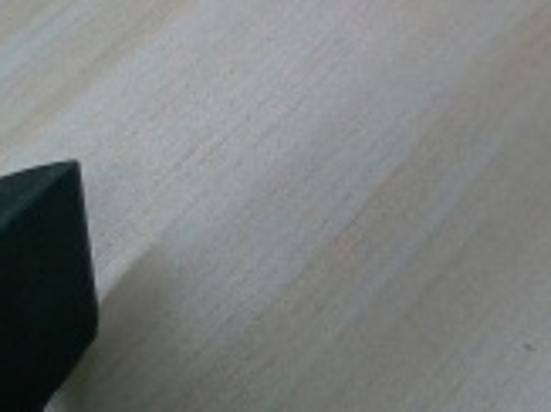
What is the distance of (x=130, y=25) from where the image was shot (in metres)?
0.123

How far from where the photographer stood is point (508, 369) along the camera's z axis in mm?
95

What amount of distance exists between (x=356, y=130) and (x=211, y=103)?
23 millimetres

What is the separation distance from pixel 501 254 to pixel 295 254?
0.095ft

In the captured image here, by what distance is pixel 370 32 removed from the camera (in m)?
0.117

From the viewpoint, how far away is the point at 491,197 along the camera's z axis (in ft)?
0.341

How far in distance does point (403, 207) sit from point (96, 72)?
0.176 ft

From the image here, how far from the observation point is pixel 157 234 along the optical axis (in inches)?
4.29

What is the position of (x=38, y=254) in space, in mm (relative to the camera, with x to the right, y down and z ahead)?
(-23, 5, 76)

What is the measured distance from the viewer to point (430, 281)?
0.101 metres

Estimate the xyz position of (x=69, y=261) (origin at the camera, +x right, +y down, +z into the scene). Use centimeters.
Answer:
(-2.1, 0.6, 8.2)

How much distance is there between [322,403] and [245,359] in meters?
0.012

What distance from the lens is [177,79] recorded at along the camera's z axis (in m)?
0.118

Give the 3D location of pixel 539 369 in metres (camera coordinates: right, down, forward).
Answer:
(0.035, 0.022, 0.095)

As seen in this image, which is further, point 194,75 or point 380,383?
point 194,75

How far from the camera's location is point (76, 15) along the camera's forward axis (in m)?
0.125

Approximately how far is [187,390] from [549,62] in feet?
0.236

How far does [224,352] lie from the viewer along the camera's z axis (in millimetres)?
102

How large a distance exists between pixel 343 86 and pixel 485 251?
0.034 metres
